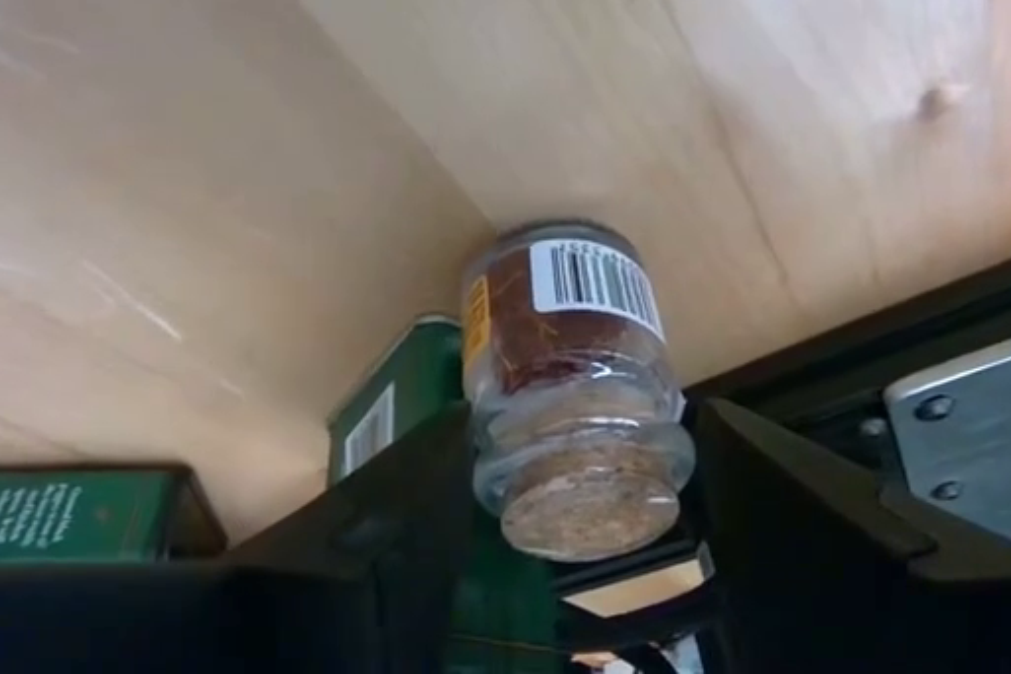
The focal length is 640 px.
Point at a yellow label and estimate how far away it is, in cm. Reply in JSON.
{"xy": [477, 298], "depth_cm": 12.3}
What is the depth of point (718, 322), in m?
0.161
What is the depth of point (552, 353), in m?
0.106
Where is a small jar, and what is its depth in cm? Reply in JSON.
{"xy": [574, 391], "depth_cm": 10.3}
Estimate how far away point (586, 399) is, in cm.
10.2
